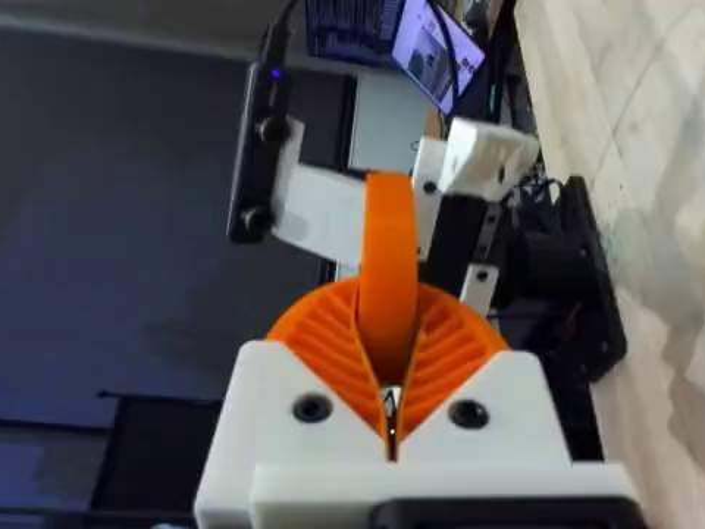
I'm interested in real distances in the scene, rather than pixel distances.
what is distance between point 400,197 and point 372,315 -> Approximately 3.9 centimetres.
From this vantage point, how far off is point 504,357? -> Approximately 12.1 centimetres.
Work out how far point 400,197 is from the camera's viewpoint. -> Approximately 15.6 centimetres.
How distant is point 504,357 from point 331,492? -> Approximately 5.4 centimetres.
